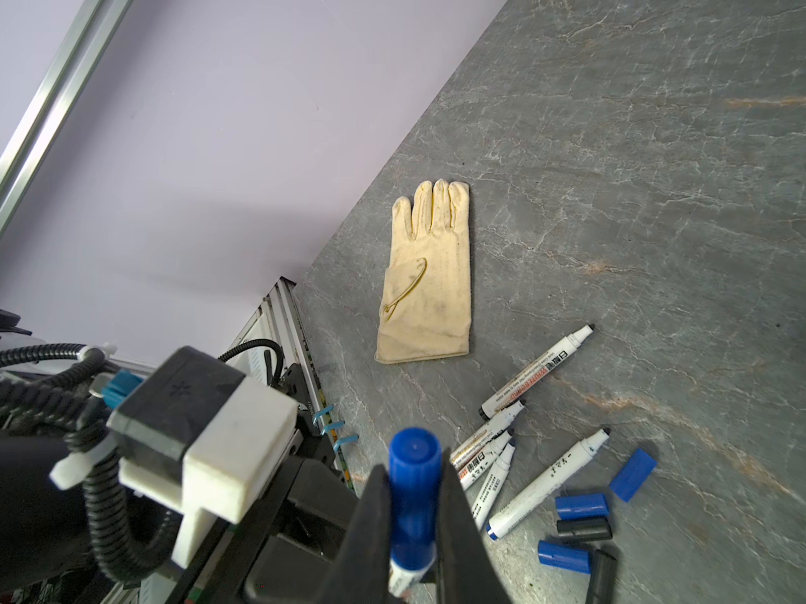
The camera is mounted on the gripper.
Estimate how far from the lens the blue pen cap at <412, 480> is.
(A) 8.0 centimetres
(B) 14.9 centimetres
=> (A)
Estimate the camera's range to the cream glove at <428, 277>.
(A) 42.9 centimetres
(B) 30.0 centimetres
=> (A)
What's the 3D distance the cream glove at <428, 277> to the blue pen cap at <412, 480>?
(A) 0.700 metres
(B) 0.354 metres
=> (B)
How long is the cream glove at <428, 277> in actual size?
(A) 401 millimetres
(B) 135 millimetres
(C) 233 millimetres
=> (C)
